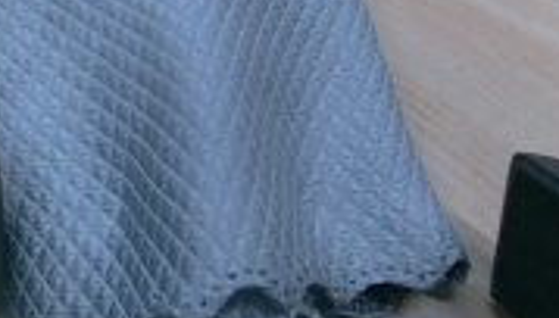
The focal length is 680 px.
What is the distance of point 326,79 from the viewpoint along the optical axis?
0.366 feet

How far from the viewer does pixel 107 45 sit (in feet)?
0.34

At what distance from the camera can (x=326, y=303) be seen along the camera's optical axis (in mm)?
100

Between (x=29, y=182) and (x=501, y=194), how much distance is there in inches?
2.98

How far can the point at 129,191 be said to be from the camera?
9.3 cm

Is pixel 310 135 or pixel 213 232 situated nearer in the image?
pixel 213 232

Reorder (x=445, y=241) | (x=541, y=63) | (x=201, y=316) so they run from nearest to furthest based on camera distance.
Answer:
(x=201, y=316) < (x=445, y=241) < (x=541, y=63)

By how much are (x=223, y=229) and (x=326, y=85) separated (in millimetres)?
37

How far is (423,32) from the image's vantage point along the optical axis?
13.2 centimetres

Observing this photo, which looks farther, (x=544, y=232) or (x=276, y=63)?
(x=276, y=63)

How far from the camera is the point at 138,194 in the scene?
0.300 feet

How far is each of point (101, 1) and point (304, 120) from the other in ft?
0.12

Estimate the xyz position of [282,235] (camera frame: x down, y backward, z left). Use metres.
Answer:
(0.010, -0.089, 0.000)

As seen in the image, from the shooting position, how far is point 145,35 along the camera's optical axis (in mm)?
101

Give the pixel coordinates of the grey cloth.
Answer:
(185,95)

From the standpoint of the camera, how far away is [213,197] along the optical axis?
0.09 m

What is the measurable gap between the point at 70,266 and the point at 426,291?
0.177 ft

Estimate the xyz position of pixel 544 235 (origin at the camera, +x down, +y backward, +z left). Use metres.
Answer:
(0.009, -0.084, -0.031)
